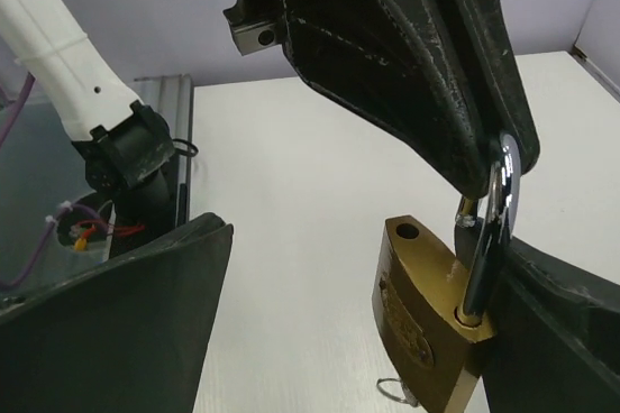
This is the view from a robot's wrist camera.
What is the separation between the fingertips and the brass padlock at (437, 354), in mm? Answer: 51 millimetres
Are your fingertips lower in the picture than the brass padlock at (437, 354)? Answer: no
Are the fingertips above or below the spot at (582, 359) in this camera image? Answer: above
